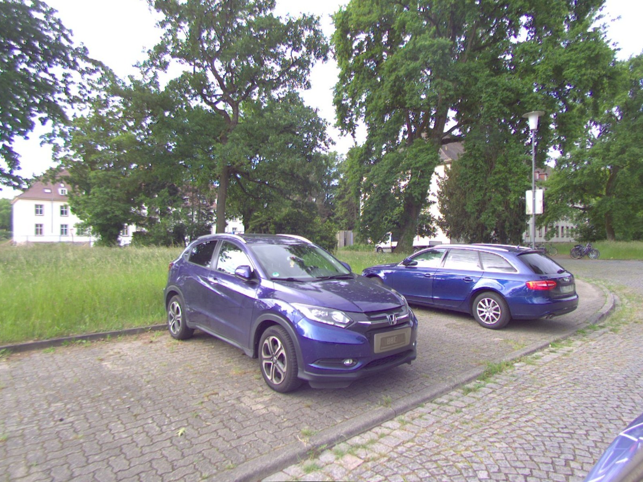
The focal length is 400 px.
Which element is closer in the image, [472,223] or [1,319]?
[1,319]

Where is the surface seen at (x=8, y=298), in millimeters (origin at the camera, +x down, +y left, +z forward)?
(866, 4886, 6119)

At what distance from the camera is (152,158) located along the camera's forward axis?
21.7 m

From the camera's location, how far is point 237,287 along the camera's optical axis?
186 inches

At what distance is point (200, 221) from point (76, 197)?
1716cm

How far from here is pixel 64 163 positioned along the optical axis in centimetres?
4231

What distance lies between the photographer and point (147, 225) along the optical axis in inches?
1861

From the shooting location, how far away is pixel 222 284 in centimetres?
502

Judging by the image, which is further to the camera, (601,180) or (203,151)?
(601,180)

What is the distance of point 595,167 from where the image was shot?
46.7 m

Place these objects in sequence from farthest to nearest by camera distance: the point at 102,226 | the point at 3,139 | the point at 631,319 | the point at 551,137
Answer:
the point at 102,226, the point at 551,137, the point at 3,139, the point at 631,319

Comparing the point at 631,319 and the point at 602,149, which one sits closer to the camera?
the point at 631,319

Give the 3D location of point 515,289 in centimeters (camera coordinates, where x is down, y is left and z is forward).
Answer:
(79, -329, 686)

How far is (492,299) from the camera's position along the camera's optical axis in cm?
723

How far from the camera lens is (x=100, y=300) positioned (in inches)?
267

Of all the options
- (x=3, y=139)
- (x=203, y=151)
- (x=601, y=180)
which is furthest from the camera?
(x=601, y=180)

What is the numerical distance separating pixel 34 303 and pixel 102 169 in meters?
48.9

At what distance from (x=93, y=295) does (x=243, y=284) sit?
11.9 feet

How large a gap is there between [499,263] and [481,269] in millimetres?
390

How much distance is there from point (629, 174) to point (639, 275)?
119 ft

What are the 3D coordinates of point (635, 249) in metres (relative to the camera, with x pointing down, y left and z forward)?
(0.60, -23.86, 30.90)

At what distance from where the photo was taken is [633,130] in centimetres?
4537

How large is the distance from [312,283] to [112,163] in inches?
1872
